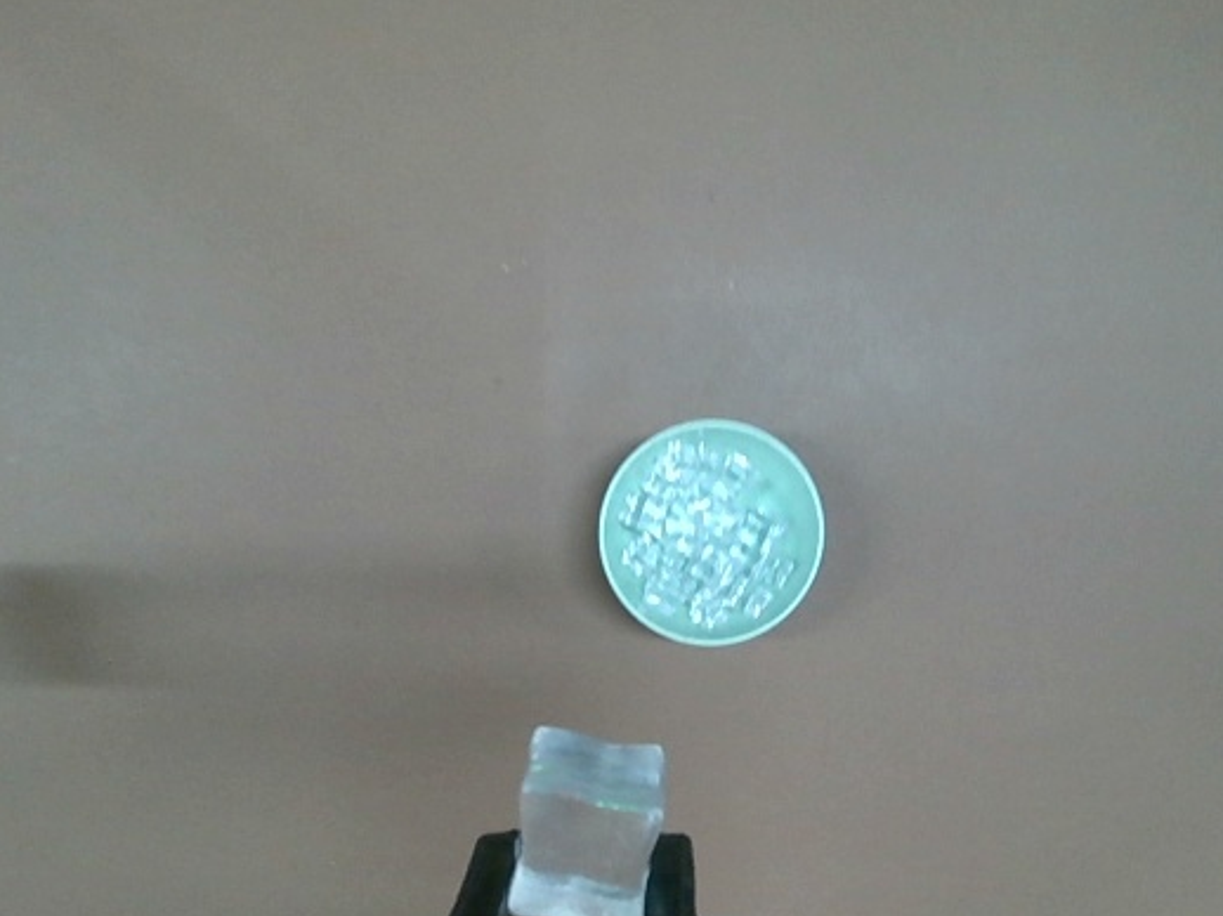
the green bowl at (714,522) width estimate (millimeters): 136
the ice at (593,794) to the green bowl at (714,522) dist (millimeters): 431
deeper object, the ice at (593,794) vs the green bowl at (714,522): green bowl
